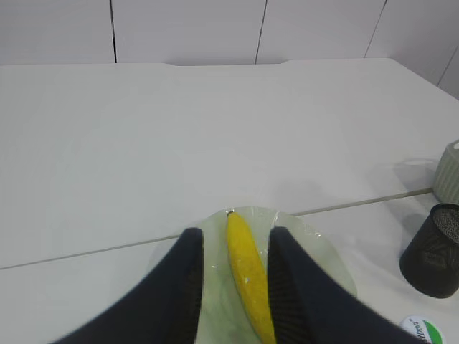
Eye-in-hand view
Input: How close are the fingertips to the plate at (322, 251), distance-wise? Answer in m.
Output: 0.380 meters
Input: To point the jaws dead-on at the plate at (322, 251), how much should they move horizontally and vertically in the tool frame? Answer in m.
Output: Right 0.118 meters, down 0.208 meters
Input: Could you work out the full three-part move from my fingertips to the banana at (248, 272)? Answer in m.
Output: Right 0.018 meters, down 0.214 meters, forward 0.258 meters
